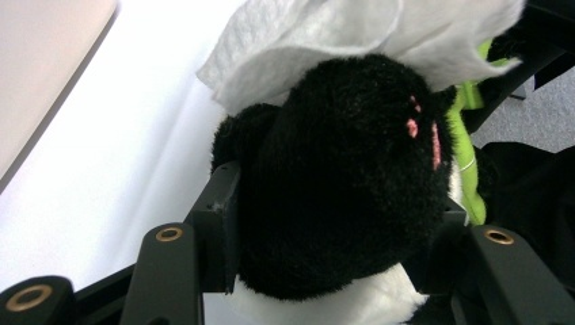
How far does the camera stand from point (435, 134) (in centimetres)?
6.4

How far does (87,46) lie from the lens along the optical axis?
23.6 cm

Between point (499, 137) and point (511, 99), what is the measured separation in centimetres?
22.3

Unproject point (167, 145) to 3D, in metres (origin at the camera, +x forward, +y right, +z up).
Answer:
(0.220, -0.090, 0.013)

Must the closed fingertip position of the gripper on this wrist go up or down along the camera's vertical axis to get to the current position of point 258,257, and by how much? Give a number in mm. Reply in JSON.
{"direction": "down", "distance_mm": 22}

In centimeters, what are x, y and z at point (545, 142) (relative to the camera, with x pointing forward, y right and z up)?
(111.6, 98.7, 7.6)

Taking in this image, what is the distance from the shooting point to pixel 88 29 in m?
0.233

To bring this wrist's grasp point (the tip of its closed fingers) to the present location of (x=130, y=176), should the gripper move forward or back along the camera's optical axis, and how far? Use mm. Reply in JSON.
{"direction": "forward", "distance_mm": 93}

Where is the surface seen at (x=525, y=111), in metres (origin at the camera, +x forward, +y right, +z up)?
(1.174, 0.957, 0.206)

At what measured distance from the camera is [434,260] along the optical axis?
0.245 feet

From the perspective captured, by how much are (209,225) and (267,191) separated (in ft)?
0.059

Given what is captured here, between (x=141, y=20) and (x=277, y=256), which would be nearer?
(x=277, y=256)

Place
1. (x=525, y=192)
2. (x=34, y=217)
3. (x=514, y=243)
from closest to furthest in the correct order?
(x=514, y=243), (x=34, y=217), (x=525, y=192)

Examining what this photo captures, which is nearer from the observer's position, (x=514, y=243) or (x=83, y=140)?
(x=514, y=243)

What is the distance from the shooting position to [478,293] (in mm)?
64

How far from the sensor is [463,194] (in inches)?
5.45

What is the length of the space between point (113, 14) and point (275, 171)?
282 mm

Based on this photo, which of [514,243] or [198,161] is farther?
[198,161]

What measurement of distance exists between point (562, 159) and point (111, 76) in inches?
18.22

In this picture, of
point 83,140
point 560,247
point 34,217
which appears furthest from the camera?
point 560,247

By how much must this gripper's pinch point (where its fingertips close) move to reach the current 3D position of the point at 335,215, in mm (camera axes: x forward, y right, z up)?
(-44, 2, -5)

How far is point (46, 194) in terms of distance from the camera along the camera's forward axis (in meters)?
0.194

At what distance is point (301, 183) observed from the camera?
0.072 m

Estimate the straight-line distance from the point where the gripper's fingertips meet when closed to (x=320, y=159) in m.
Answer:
0.049

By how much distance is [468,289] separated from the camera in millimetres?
68

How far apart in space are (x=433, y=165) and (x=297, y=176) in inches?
1.20
